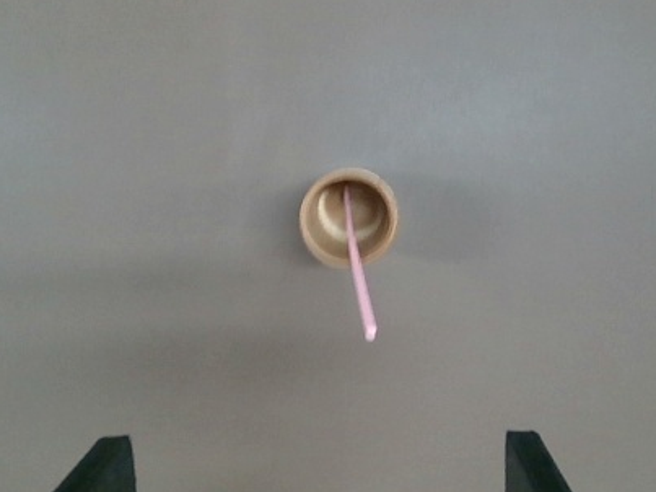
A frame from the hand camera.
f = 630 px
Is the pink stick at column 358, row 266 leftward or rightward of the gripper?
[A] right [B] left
[A]
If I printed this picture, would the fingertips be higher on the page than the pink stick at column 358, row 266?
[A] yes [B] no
[B]
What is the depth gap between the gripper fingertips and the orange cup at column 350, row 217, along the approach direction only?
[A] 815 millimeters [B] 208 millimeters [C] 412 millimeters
[C]
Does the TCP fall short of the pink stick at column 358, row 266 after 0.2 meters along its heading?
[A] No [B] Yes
[B]
